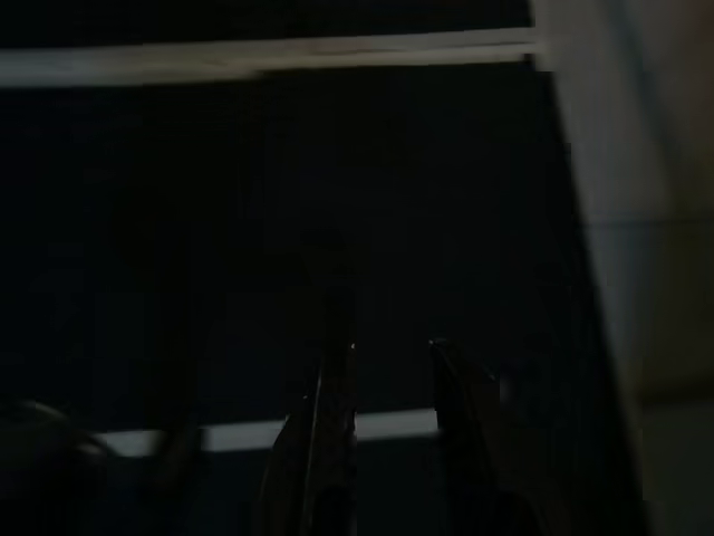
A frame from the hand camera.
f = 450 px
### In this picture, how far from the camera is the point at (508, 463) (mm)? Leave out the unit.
72

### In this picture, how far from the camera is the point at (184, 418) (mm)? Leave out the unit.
500

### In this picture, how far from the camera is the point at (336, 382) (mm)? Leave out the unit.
87

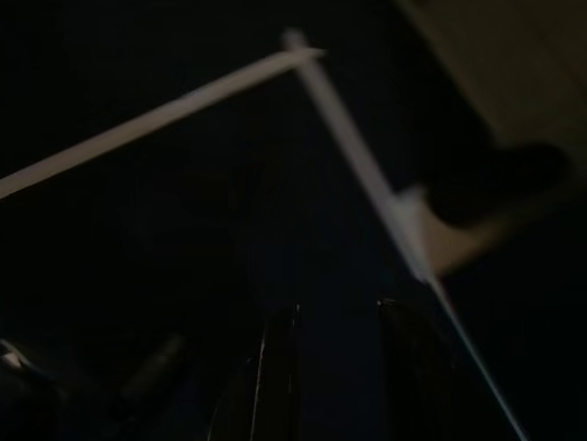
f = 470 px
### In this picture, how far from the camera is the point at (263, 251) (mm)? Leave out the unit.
600

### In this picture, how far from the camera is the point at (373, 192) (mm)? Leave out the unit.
623

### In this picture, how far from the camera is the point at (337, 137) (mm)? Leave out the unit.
634

